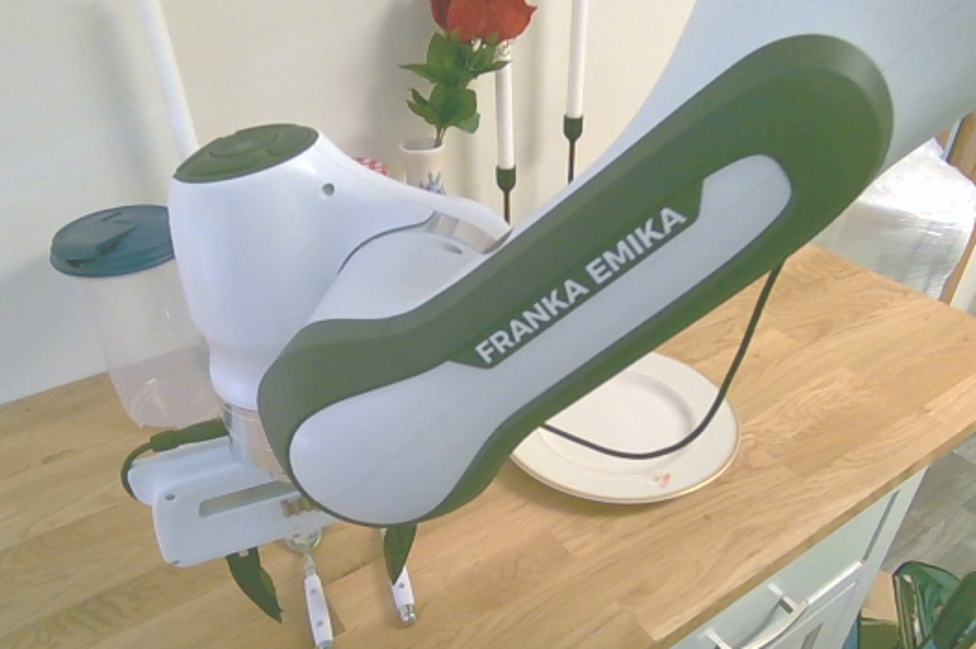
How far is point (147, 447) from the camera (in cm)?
41.3
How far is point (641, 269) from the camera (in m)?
0.236
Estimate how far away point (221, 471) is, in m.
0.426
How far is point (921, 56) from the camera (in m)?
0.220
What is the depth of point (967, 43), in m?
0.221
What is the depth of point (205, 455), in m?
0.429
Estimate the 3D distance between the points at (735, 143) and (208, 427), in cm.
32.9
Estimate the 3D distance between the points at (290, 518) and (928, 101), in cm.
39.8
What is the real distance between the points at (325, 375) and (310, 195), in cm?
10.5
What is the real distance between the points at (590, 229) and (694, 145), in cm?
3.9
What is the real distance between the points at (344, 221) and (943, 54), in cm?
23.9
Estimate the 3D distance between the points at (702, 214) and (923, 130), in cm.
8.1
